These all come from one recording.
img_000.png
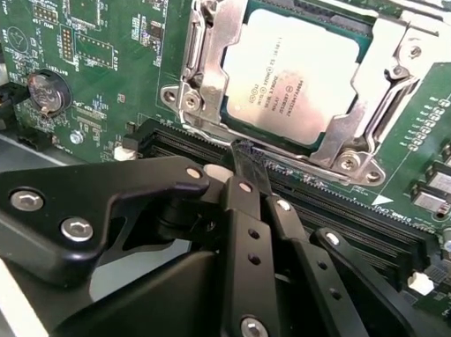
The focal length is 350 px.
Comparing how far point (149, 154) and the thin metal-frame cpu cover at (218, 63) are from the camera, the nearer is the thin metal-frame cpu cover at (218, 63).
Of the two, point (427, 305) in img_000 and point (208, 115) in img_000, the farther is point (427, 305) in img_000.
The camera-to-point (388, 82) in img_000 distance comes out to 11.8 centimeters.
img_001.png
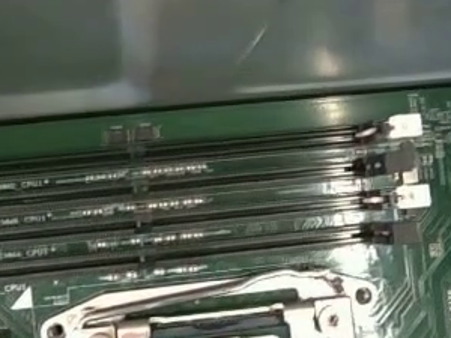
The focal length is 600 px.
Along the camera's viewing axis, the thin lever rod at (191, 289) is 17.7 centimeters out.
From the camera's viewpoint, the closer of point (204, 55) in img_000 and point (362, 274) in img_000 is point (362, 274) in img_000.
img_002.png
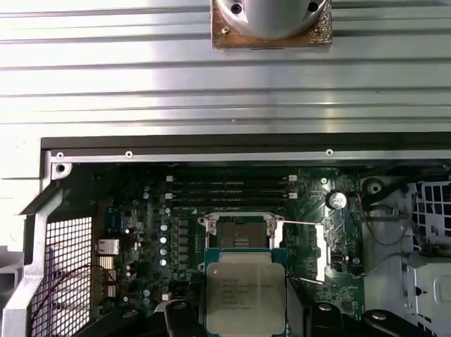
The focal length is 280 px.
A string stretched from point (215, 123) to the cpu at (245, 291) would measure 25.7 centimeters.
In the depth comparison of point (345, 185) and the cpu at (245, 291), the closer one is the cpu at (245, 291).
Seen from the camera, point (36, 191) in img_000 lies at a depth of 7.7 centimeters.
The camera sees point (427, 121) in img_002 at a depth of 35.8 centimeters.
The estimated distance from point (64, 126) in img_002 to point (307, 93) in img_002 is 33.1 centimeters.
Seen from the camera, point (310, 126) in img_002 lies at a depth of 36.7 centimeters.
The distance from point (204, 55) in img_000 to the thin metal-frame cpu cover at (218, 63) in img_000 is 0.6 centimeters.
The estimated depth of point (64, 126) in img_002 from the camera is 38.0 centimeters.
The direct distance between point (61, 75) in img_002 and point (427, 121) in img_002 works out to 49.6 centimeters.
